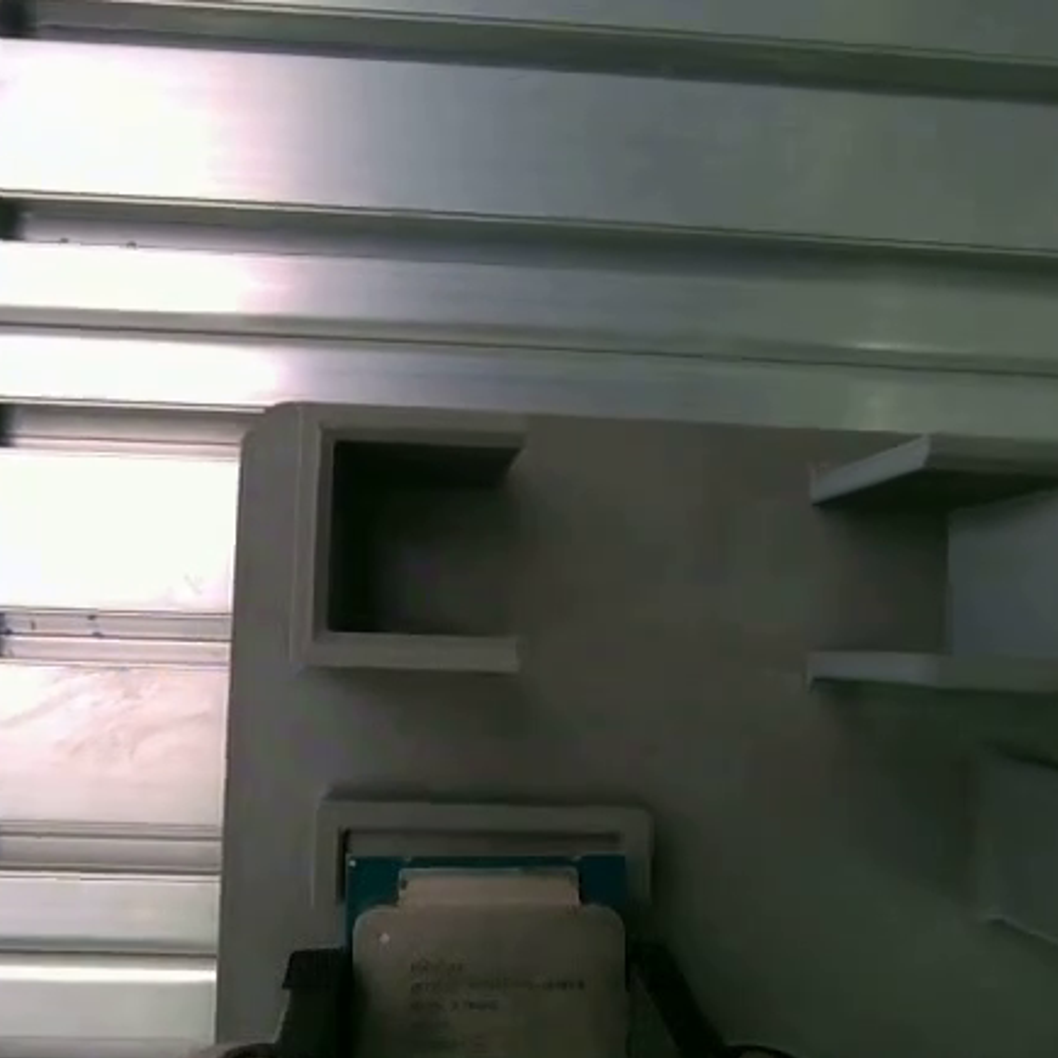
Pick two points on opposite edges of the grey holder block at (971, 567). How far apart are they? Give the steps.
Physical size ≈ 3.8 cm
Edge pixels: (971, 441), (971, 689)
Size in pixels = 689 - 441 = 248 px
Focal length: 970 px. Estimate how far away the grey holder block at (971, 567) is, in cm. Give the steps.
Depth = focal length * physical size / size in pixels = 970 * 3.8 / 248 = 14.9 cm
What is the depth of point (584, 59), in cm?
19.2
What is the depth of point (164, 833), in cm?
18.2
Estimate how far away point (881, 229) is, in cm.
19.2
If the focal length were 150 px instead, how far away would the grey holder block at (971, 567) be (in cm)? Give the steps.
Depth = focal length * physical size / size in pixels = 150 * 3.8 / 248 = 2.3 cm
